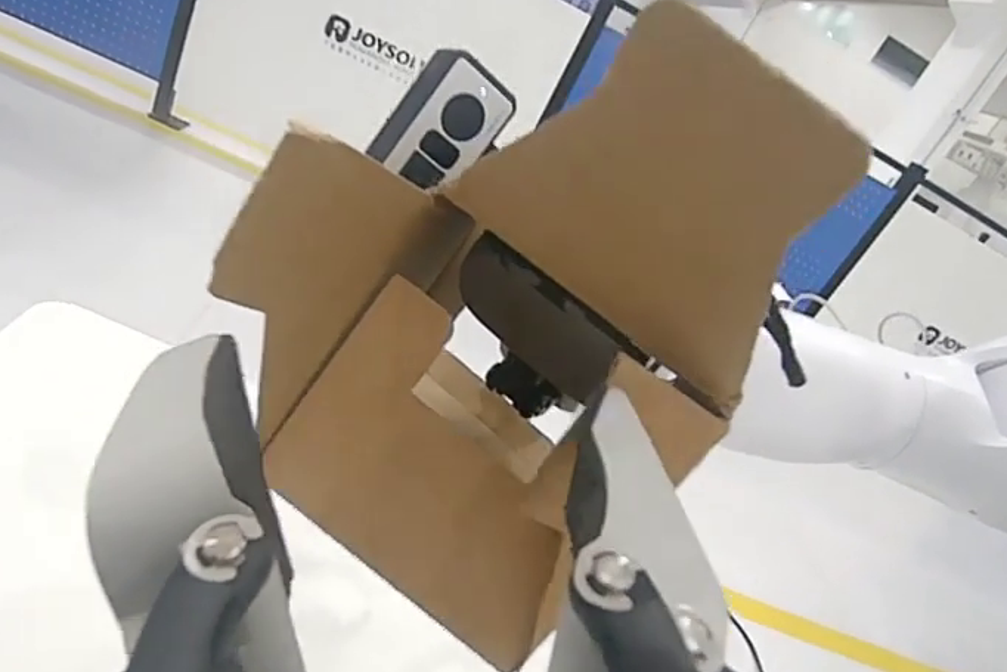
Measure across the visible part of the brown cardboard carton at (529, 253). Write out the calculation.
Physical size ≈ 12.6 cm
Edges: (316, 522), (712, 24)
Size in pixels = √((712 − 316)² + (522 − 24)²) = 636 px
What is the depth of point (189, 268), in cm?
203.3
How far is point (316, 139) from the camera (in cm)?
12.4
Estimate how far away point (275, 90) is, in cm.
284.3
